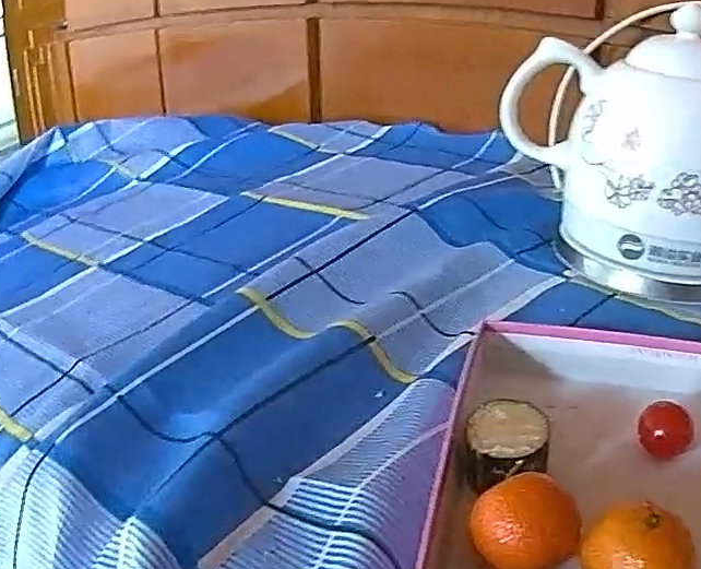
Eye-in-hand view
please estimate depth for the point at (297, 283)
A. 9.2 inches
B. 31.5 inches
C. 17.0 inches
C. 17.0 inches

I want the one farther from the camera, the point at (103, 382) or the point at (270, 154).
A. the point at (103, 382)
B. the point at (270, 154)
B. the point at (270, 154)

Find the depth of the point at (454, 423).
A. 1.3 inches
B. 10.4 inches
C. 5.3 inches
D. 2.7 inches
B. 10.4 inches

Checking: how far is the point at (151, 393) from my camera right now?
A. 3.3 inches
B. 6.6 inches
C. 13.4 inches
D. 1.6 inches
C. 13.4 inches

